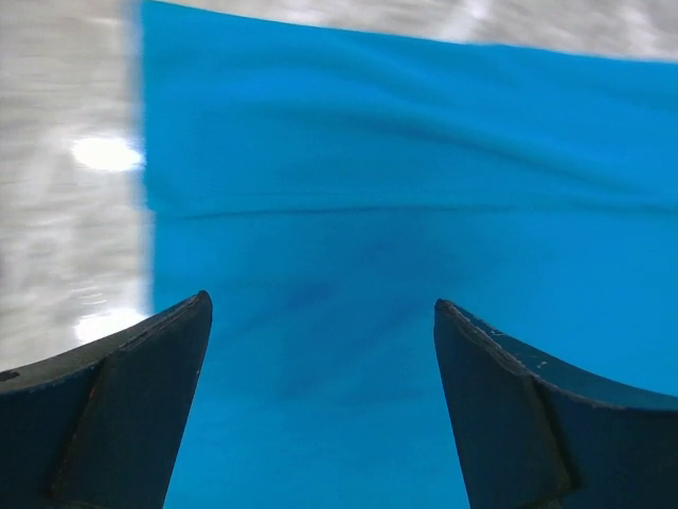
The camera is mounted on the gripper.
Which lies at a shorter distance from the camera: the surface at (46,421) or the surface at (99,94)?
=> the surface at (46,421)
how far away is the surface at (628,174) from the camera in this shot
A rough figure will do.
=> 274 mm
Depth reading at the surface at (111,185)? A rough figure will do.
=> 222 mm
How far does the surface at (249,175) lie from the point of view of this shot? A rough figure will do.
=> 233 mm
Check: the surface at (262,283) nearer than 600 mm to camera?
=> yes
